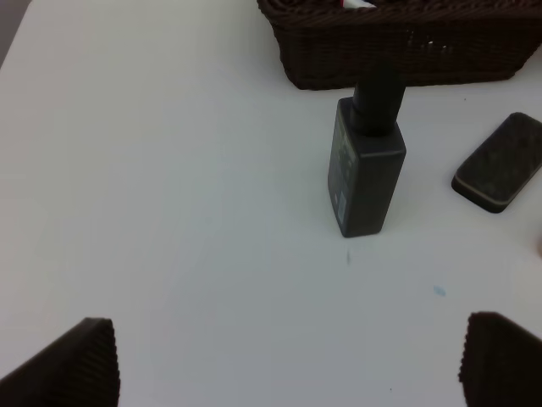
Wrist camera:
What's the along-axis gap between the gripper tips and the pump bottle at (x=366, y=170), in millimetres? 224 mm more.
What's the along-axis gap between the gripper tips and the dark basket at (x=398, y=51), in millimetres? 388 mm more.
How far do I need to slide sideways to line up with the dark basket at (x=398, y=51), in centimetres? Maybe 11.1 cm right.
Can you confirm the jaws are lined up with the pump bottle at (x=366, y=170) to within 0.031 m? No
